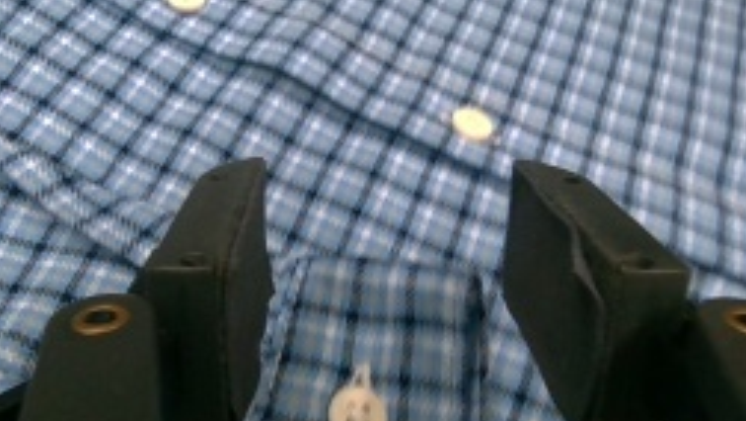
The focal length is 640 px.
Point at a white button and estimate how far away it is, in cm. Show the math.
Pixel: (353, 413)
Edge pixels: (330, 407), (386, 407)
Span in the image = 386 - 330 = 56 px
Actual span ≈ 1.0 cm
Depth = focal length × actual span / span in the image = 640 × 1.0 / 56 = 11.4 cm
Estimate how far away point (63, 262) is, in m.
0.130
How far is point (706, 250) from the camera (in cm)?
13.9
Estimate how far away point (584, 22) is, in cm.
18.2
